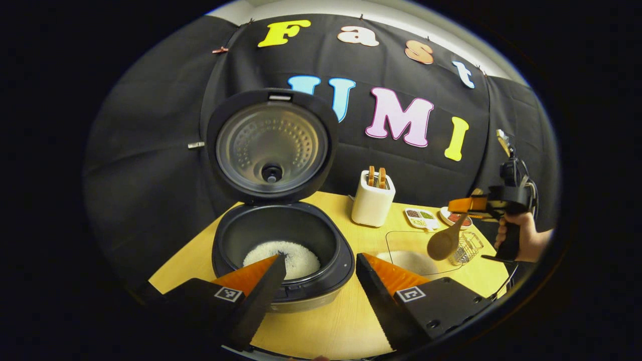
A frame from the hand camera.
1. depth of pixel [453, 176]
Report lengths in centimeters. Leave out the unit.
72.7
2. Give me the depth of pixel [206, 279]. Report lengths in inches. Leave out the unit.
9.2
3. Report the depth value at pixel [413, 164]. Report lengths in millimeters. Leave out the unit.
747
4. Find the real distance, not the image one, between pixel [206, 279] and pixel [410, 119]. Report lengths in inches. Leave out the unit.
41.1
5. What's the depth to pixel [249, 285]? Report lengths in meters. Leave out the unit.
0.079
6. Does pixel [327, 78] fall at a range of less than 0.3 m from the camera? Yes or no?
No
